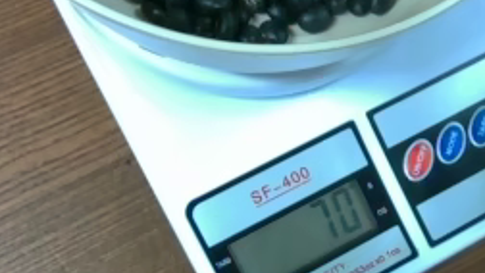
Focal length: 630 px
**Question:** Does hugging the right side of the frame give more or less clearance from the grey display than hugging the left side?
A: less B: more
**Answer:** A: less

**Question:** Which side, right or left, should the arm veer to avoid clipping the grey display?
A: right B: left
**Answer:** B: left

